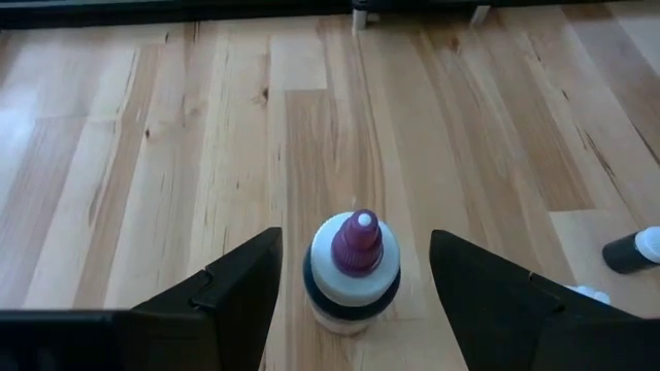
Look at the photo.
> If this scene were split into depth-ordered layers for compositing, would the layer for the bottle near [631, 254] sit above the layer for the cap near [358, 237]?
no
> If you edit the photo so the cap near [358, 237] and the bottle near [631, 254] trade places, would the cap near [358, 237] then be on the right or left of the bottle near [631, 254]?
right
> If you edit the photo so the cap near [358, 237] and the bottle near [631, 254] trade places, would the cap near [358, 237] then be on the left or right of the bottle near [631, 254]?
right
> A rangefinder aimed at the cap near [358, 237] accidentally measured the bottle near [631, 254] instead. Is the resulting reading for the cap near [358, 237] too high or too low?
too high
